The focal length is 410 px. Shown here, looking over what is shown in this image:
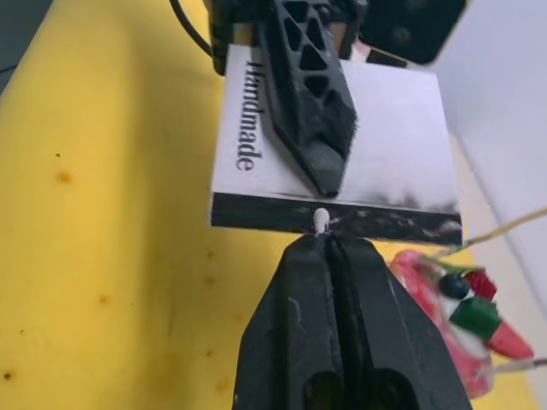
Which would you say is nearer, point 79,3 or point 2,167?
point 2,167

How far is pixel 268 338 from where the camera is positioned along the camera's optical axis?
6.6 centimetres

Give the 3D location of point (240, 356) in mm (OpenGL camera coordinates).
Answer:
(-5, -24, -64)

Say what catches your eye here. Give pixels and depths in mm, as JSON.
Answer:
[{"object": "match", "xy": [321, 221], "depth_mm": 120}]

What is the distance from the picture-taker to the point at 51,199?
174 mm

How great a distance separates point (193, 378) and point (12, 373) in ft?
0.216

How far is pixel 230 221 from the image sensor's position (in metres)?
0.121

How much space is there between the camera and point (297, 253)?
83 mm

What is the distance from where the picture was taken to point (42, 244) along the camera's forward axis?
16.1 cm

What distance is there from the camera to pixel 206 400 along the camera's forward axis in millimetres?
170

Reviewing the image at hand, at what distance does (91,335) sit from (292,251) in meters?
0.109

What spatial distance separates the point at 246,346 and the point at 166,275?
132 mm

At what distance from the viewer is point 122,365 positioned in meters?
0.156

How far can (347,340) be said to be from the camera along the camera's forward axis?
2.64 inches

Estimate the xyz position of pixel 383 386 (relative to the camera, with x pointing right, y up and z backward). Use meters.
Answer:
(0.017, -0.027, -0.060)

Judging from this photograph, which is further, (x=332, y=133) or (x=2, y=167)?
(x=2, y=167)

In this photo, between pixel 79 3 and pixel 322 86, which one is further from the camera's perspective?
pixel 79 3
